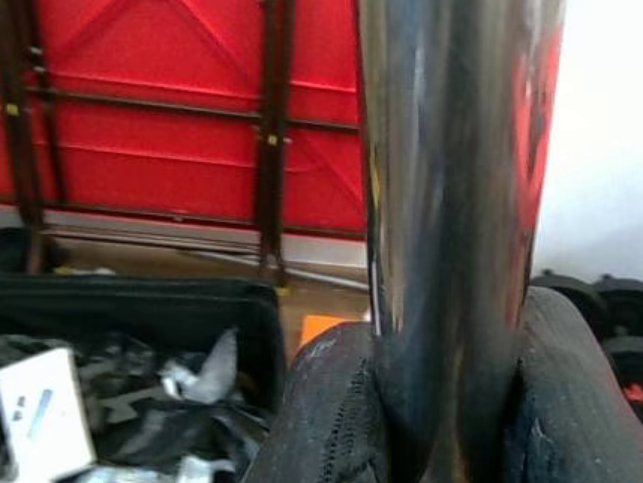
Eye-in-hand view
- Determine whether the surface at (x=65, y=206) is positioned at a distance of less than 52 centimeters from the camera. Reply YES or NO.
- NO
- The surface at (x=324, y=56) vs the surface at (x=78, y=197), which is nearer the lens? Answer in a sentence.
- The surface at (x=324, y=56) is closest.
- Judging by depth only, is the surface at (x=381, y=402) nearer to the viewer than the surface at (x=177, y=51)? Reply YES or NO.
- YES
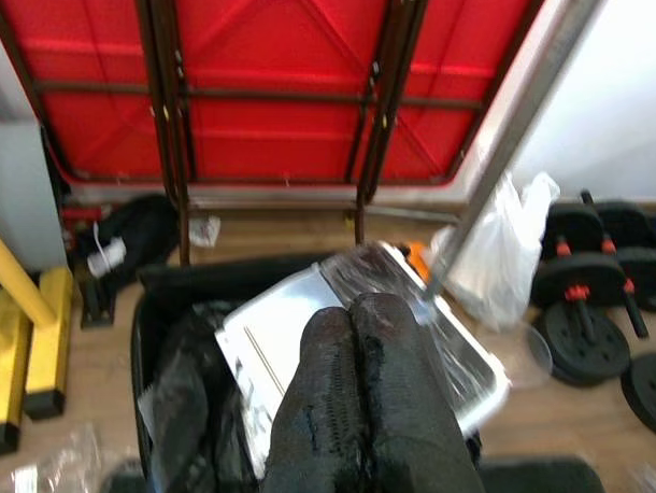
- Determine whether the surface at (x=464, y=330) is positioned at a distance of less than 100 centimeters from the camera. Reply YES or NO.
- YES
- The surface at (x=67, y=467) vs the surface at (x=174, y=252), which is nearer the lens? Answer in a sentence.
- The surface at (x=67, y=467) is closest.
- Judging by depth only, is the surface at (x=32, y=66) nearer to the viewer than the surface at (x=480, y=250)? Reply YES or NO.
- YES
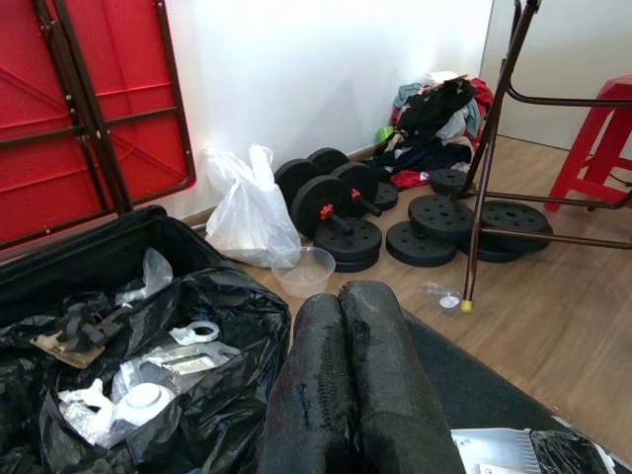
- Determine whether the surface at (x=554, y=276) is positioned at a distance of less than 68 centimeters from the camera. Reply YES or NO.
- NO
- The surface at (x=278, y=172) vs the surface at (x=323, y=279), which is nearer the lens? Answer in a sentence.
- The surface at (x=323, y=279) is closest.
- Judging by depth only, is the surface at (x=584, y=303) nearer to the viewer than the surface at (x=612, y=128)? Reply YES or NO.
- YES
